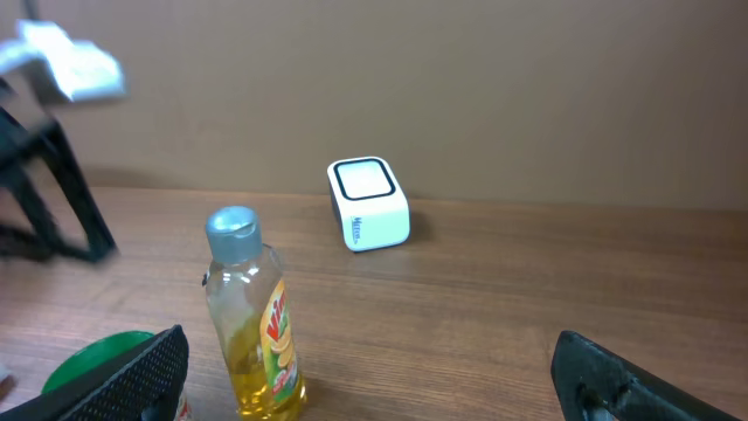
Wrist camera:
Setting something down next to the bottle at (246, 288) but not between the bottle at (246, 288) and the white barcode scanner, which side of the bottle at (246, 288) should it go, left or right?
left
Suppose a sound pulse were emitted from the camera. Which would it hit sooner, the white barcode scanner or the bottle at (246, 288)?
the bottle
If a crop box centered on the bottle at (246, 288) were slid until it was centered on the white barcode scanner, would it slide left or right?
right
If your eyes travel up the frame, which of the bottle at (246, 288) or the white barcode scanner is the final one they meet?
the white barcode scanner
